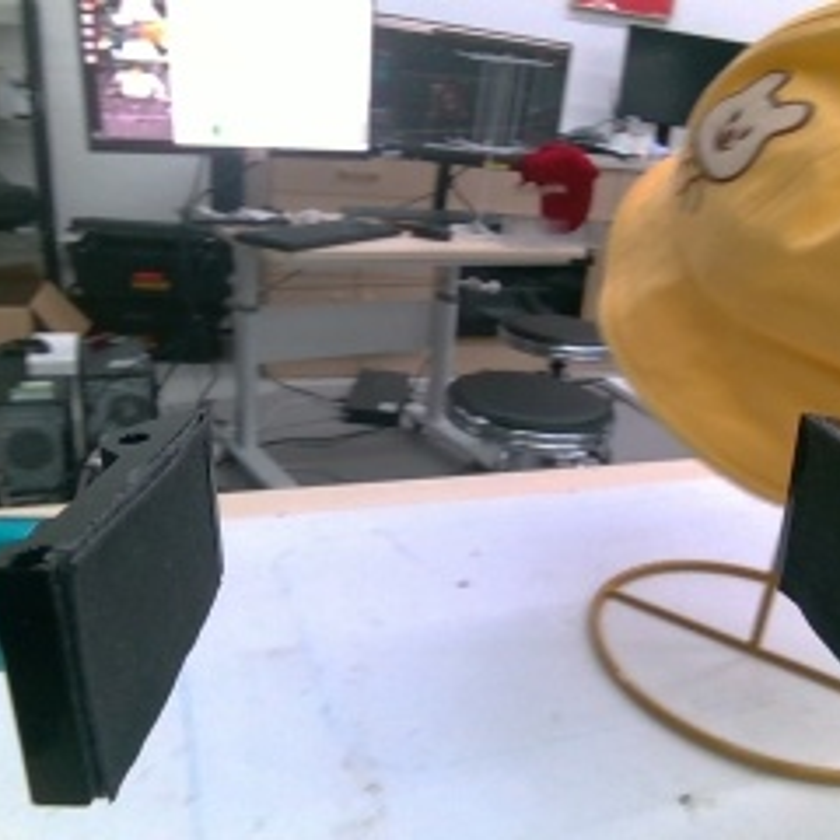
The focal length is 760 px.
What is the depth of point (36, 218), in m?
2.61
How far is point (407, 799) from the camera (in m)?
0.27
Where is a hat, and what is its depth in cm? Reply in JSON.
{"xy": [558, 166], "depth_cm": 173.2}
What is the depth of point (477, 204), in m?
2.14
